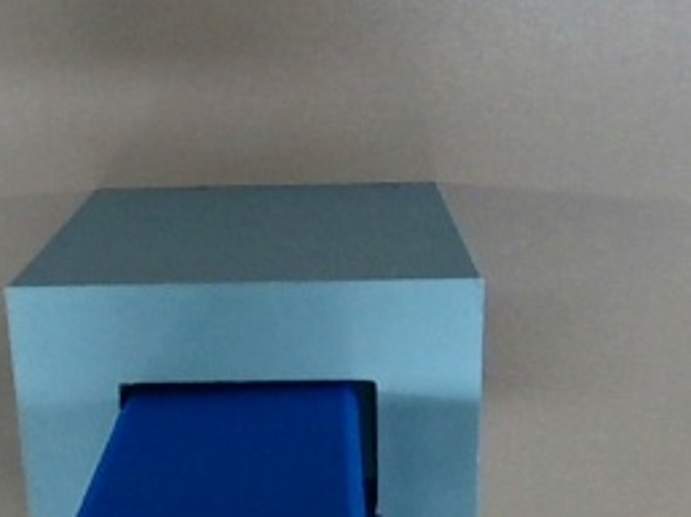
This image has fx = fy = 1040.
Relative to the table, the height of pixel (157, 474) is 11 cm.
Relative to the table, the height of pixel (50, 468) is 8 cm.
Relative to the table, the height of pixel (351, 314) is 8 cm.
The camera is 26 cm above the table.
